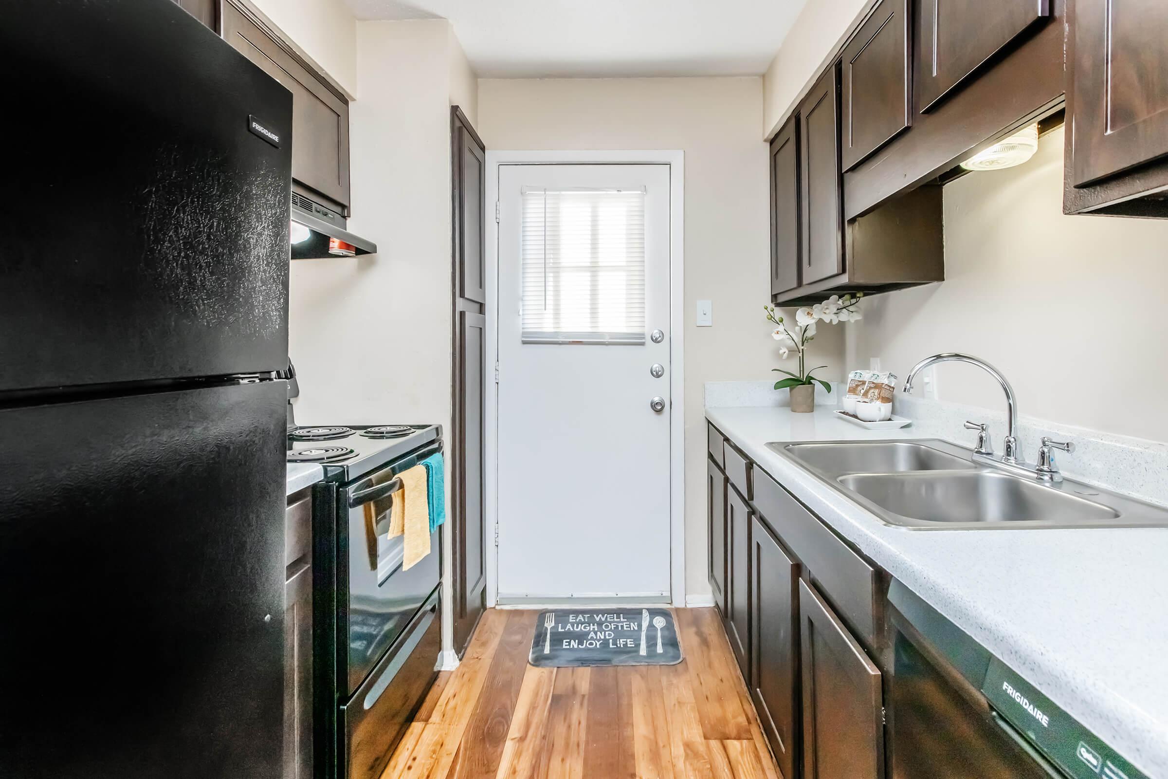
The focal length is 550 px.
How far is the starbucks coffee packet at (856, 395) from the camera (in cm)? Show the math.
Edge pixels: (862, 369), (846, 411)
Physical span: about 16.7 cm
Apparent span = sqrt((862 - 846)^2 + (411 - 369)^2) = 45 px
Distance from the camera = focal length * physical span / apparent span = 550 * 16.7 / 45 = 204.1 cm
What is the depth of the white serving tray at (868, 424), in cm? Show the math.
Edge pixels: (836, 417), (911, 424)
Physical span: about 25.6 cm
Apparent span = sqrt((911 - 836)^2 + (424 - 417)^2) = 75 px
Distance from the camera = focal length * physical span / apparent span = 550 * 25.6 / 75 = 187.7 cm
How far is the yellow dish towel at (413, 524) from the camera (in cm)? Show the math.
Edge pixels: (414, 466), (417, 563)
Physical span: about 29.4 cm
Apparent span = sqrt((417 - 414)^2 + (563 - 466)^2) = 97 px
Distance from the camera = focal length * physical span / apparent span = 550 * 29.4 / 97 = 166.7 cm
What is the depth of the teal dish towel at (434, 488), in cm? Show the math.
Edge pixels: (431, 455), (441, 524)
Physical span: about 22.9 cm
Apparent span = sqrt((441 - 431)^2 + (524 - 455)^2) = 70 px
Distance from the camera = focal length * physical span / apparent span = 550 * 22.9 / 70 = 179.9 cm
